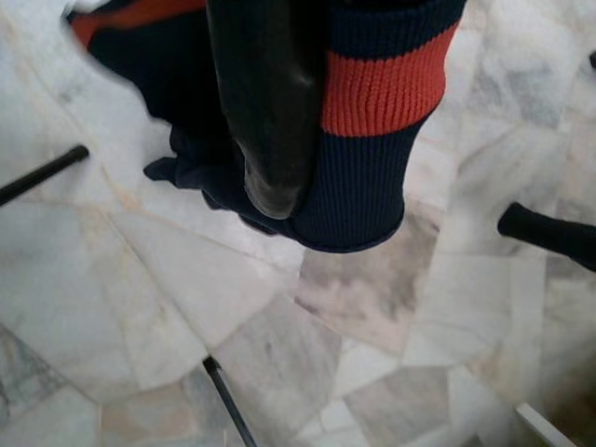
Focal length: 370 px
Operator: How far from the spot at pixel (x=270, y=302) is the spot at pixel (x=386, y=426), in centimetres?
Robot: The direct distance between the spot at pixel (x=386, y=426) and the spot at pixel (x=270, y=302) works out to 49.4 centimetres.
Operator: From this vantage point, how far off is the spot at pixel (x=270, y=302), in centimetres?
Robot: The spot at pixel (x=270, y=302) sits 74.6 centimetres from the camera.
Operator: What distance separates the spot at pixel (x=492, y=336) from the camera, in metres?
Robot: The spot at pixel (x=492, y=336) lies at roughly 0.952 metres from the camera.
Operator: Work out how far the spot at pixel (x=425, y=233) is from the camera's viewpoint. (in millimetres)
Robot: From the lens, the spot at pixel (x=425, y=233) is about 803 millimetres away.
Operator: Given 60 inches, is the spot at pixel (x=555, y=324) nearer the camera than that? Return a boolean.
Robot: true
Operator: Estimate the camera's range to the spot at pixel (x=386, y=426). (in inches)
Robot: The z-distance from the camera to the spot at pixel (x=386, y=426) is 37.1 inches.
